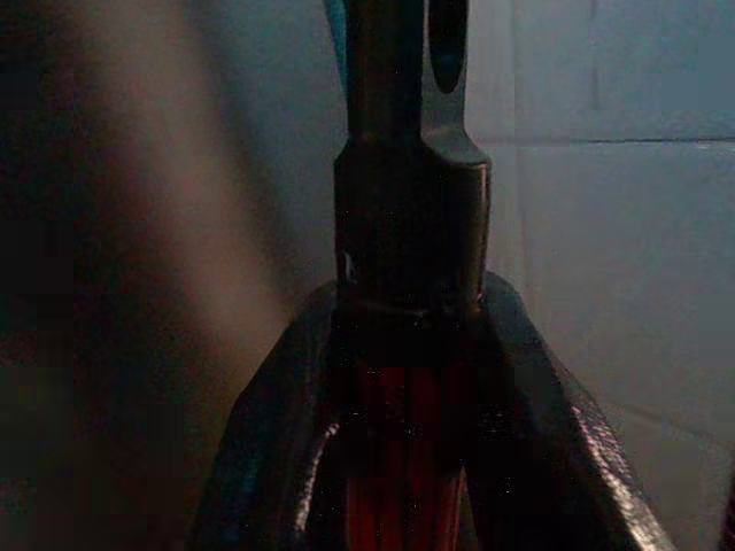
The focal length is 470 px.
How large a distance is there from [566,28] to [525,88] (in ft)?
0.171

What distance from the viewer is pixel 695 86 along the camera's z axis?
281mm

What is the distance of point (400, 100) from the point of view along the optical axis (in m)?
0.061

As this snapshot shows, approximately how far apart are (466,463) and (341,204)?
46 mm

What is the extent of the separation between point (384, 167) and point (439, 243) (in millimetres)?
13

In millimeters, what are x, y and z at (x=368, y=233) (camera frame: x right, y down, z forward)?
(0, -6, 67)

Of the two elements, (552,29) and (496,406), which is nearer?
(496,406)

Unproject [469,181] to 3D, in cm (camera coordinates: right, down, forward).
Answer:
(1.3, -1.2, 6.3)

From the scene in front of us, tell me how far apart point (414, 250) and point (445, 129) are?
0.017m

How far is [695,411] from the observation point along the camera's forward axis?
1.210 ft

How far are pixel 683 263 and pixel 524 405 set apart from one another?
1.105 ft

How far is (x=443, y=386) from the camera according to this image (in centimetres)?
7.2

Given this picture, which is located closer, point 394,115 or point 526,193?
point 394,115

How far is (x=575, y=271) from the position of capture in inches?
15.87

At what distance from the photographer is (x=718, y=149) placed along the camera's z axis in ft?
0.937

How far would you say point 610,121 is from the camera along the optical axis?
327 mm

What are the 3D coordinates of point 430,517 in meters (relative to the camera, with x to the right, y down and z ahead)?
(0.010, 0.043, 0.083)

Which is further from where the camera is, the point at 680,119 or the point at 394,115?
the point at 680,119

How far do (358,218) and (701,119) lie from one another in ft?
1.018

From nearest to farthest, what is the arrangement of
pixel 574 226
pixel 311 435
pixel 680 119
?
pixel 311 435, pixel 680 119, pixel 574 226

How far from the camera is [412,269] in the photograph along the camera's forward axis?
0.066 metres

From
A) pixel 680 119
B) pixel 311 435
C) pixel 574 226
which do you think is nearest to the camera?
pixel 311 435

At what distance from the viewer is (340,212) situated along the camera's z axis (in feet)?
0.232
